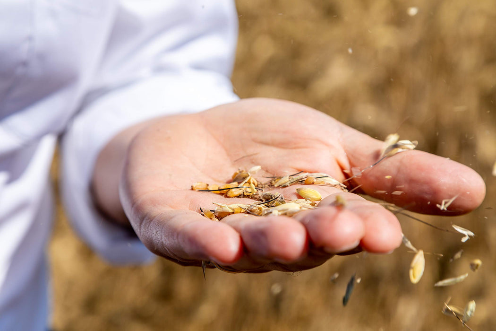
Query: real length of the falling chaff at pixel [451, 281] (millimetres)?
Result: 13mm.
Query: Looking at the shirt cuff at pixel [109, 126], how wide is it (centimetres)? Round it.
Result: 9cm.
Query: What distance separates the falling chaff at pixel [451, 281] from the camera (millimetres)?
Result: 253mm.
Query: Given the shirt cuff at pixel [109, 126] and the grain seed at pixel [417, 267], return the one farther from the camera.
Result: The shirt cuff.
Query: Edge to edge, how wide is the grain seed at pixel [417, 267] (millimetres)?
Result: 5mm.
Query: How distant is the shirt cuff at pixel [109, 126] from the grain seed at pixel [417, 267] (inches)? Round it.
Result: 6in.
